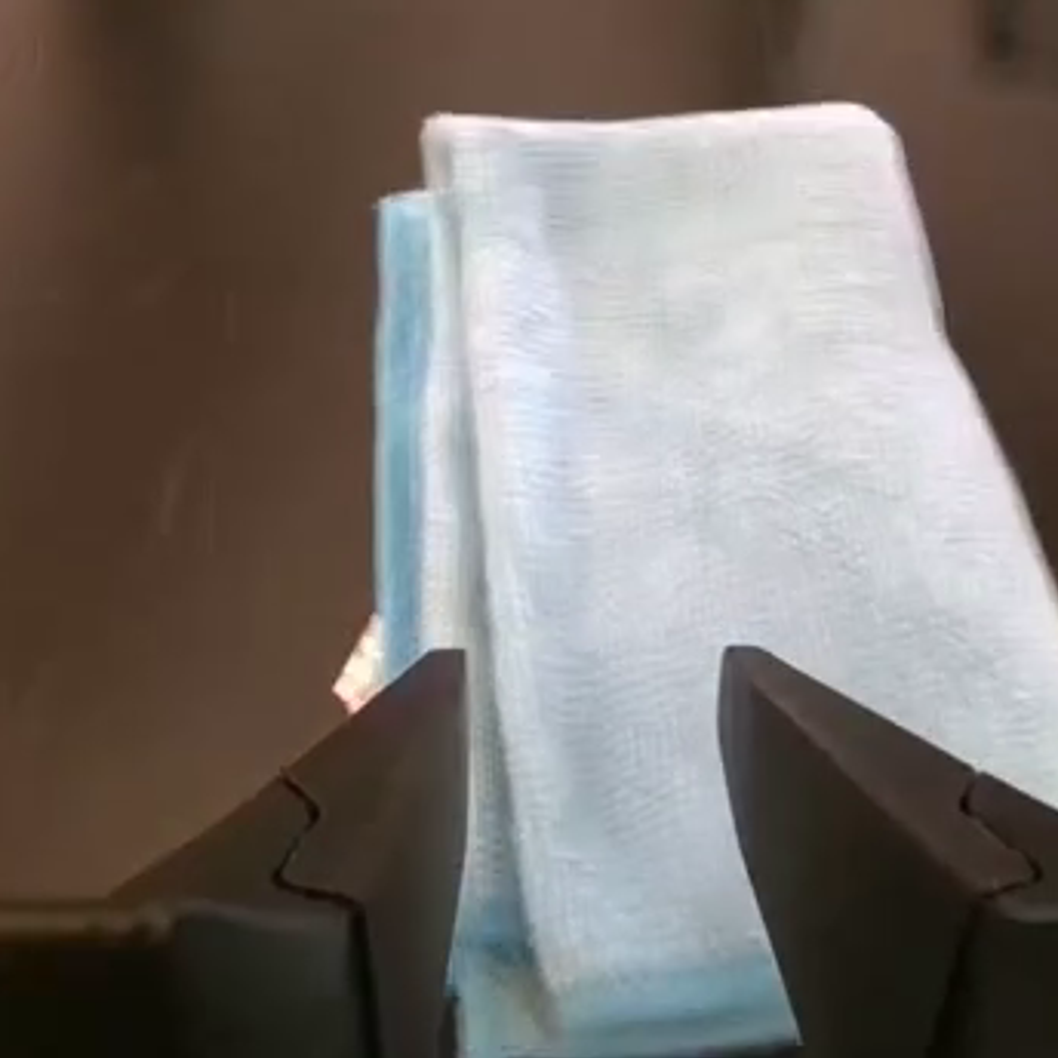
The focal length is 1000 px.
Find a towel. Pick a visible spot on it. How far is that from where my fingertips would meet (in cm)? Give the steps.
Where the fingertips would meet: pixel (602, 700), depth ≈ 11.0 cm
Towel: pixel (696, 475), depth ≈ 15.5 cm
Ahead = object depth − fingertip depth = 15.5 − 11.0 = 4.5 cm
Right of the fingertips ≈ 1.9 cm
Down from the fingertips ≈ -2.7 cm
Total distance = √(ahead² + right² + down²) = √(4.5² + 1.9² + (-2.7)²) = 5.6 cm
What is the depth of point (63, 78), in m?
0.24
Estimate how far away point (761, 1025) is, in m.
0.12
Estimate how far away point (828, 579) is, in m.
0.15
